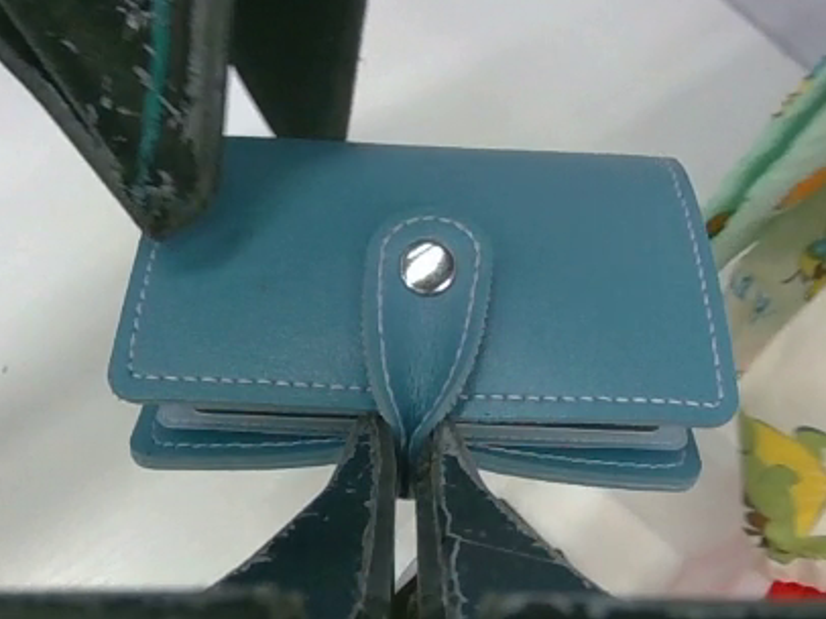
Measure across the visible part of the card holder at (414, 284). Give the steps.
Actual size ≈ 9.9 cm
Opposite edges: (127, 299), (725, 325)
Size in the image = √((725 − 127)² + (325 − 299)²) = 599 px
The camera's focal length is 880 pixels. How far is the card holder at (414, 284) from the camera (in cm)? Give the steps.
Distance from the camera = focal length × actual size / size in the image = 880 × 9.9 / 599 = 14.5 cm
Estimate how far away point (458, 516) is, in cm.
9.8
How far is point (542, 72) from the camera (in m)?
0.559
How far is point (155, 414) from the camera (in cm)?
15.1
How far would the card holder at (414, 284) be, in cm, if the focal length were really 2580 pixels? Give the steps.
Distance from the camera = focal length × actual size / size in the image = 2580 × 9.9 / 599 = 42.6 cm
